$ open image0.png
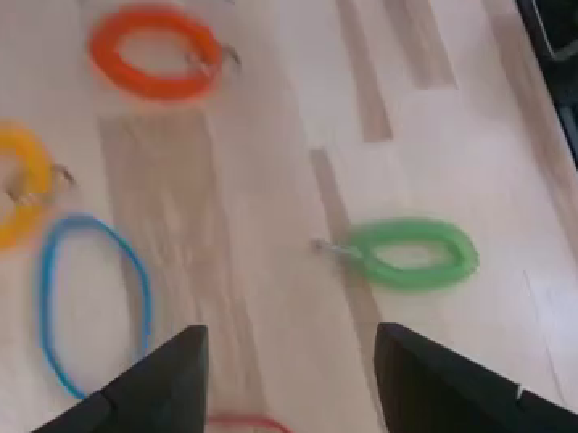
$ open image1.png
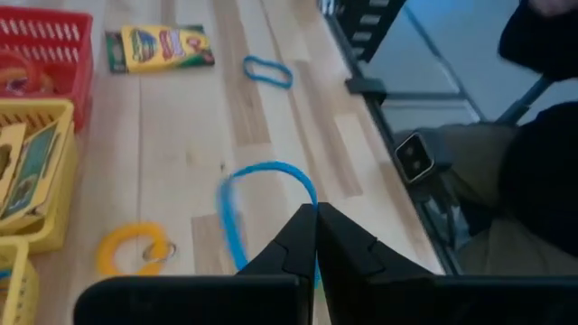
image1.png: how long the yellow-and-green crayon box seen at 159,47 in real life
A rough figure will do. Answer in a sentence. The real-world length of the yellow-and-green crayon box seen at 159,47 comes to approximately 0.12m.
